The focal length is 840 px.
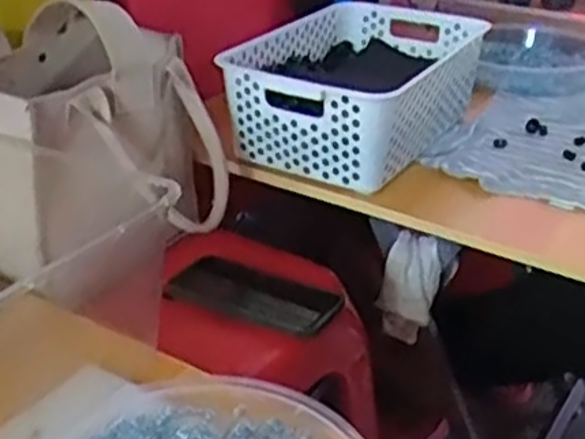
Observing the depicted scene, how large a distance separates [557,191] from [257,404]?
0.384 meters

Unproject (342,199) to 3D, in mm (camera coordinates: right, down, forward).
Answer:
(51, -20, 850)

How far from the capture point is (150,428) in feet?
1.950

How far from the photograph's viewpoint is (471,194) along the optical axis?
2.748ft

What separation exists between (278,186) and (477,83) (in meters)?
0.292

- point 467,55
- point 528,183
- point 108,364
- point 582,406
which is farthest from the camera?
point 582,406

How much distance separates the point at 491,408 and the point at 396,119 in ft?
1.995

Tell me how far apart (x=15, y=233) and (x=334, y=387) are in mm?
345

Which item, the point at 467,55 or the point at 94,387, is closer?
the point at 94,387

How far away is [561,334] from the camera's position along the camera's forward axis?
3.346 feet

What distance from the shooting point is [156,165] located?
0.839 m

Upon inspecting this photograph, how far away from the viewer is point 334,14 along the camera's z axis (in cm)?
105.3

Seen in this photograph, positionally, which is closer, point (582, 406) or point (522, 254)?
point (522, 254)

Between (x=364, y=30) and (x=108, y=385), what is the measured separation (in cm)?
58.5

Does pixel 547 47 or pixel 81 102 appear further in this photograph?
pixel 547 47

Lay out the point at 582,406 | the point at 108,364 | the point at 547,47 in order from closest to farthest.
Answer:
the point at 108,364
the point at 547,47
the point at 582,406

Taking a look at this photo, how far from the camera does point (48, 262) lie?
771 millimetres

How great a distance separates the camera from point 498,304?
102.1 cm

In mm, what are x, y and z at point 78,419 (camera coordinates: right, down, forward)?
(-155, 145, 618)

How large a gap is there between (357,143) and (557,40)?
41.3 cm

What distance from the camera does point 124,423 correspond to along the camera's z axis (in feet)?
1.984

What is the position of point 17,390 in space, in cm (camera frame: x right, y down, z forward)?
(-23.3, 14.5, 72.3)

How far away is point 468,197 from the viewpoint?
0.836 metres
